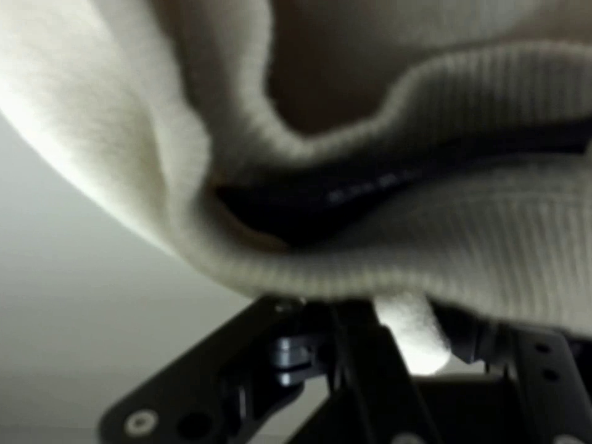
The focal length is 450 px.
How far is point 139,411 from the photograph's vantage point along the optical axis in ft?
0.28

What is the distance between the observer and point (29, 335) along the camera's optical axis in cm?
93.1

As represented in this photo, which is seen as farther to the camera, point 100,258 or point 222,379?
point 100,258

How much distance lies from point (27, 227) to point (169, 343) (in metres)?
0.34

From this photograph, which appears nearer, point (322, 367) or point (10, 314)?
point (322, 367)

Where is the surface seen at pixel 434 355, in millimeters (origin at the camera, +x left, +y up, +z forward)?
(-40, -39, 132)

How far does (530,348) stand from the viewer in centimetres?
9.7

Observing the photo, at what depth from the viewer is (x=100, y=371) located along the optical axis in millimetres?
931

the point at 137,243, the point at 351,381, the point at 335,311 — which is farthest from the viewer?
the point at 137,243

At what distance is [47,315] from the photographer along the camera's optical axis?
900 mm

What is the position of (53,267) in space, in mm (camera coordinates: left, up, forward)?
(458, -87, 850)

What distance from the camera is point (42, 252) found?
840 millimetres

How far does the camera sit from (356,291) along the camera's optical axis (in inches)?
4.81

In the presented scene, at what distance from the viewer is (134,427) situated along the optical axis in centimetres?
8.0

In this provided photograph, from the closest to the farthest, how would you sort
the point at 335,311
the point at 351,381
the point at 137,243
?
1. the point at 351,381
2. the point at 335,311
3. the point at 137,243

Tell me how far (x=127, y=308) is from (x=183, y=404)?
0.83 meters

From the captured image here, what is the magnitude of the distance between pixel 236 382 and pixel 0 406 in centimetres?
122.4

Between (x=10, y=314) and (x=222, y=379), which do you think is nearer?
(x=222, y=379)

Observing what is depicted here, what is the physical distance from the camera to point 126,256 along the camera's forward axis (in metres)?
0.81

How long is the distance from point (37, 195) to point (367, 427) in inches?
33.96

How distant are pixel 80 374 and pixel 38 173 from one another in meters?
0.44

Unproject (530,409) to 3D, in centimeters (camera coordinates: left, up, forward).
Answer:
(-3.9, -3.1, 7.6)
